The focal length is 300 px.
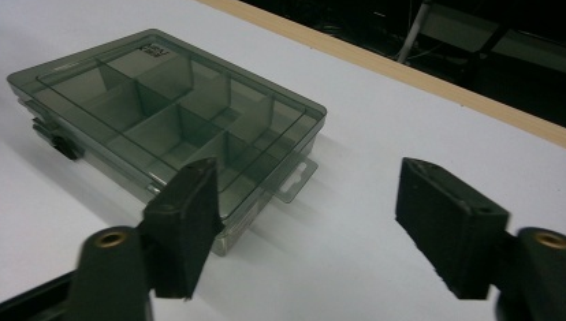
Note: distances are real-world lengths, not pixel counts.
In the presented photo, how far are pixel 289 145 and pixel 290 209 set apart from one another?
50mm

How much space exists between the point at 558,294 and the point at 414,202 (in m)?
0.042

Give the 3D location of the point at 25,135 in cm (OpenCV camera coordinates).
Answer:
(-21.1, -2.0, 24.1)

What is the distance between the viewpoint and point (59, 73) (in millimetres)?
227

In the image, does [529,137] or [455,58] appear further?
[455,58]

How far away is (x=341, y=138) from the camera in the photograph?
0.284m

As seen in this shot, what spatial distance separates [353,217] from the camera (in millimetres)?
225

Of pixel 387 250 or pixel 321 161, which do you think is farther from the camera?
pixel 321 161

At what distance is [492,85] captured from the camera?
32.89 inches

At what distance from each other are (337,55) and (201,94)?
0.262m

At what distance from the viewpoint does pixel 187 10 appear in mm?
437

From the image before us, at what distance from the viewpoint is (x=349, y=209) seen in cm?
23.0

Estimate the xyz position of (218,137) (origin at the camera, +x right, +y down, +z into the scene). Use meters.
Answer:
(-0.045, -0.016, 0.208)

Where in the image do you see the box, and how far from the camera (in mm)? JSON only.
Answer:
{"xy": [171, 111], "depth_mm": 226}

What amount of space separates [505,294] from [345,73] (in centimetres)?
33.3

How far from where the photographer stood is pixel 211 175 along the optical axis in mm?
88

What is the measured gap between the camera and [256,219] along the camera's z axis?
8.48 inches

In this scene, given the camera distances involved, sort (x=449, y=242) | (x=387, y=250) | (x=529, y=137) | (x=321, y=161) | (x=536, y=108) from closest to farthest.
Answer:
(x=449, y=242) → (x=387, y=250) → (x=321, y=161) → (x=529, y=137) → (x=536, y=108)
